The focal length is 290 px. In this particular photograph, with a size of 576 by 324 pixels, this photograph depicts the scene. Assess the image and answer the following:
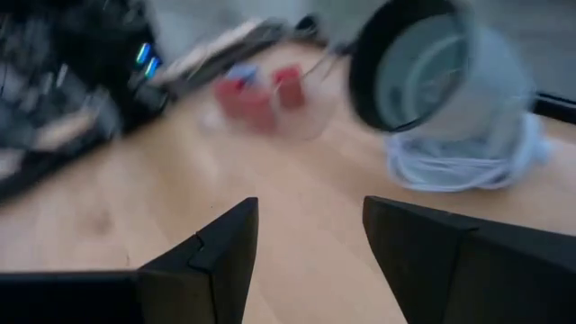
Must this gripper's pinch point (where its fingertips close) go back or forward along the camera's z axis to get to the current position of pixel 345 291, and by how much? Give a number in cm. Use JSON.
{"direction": "forward", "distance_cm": 15.9}

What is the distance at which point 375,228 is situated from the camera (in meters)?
0.095

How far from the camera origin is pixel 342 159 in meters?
0.380

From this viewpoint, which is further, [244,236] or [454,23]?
[454,23]

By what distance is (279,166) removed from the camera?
1.301 ft

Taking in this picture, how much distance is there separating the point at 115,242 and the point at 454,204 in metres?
0.401

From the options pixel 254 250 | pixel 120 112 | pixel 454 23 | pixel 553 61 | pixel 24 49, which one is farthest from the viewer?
pixel 553 61

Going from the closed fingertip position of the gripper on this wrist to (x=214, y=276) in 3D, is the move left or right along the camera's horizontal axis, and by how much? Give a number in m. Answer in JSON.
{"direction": "left", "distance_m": 0.026}

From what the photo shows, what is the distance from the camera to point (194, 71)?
0.620 meters

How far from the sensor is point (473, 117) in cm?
22.6

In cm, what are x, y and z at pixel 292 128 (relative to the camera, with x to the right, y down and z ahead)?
(0.8, -5.1, 44.6)

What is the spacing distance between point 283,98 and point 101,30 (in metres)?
0.259

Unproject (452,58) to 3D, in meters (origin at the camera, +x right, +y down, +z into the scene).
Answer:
(0.159, -0.100, 0.281)

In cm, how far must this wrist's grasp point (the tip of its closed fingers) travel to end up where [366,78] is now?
20.2

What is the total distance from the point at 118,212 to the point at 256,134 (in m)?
0.224

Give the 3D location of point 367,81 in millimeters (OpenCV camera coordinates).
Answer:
(75, -76, 275)

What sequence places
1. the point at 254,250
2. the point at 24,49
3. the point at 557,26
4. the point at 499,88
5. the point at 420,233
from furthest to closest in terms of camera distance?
1. the point at 557,26
2. the point at 24,49
3. the point at 499,88
4. the point at 254,250
5. the point at 420,233

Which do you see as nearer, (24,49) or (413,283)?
(413,283)

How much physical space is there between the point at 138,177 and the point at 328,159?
0.955ft

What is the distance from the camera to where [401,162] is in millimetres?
340

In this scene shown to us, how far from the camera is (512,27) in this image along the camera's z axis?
199.3 cm

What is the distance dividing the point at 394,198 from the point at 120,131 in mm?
490

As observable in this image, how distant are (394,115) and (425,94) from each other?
0.057 m

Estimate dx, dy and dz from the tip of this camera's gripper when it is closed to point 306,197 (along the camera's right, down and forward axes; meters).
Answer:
(0.012, 0.024, 0.242)

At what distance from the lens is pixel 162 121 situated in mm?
544

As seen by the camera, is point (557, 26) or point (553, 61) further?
point (557, 26)

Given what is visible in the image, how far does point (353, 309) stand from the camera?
0.256m
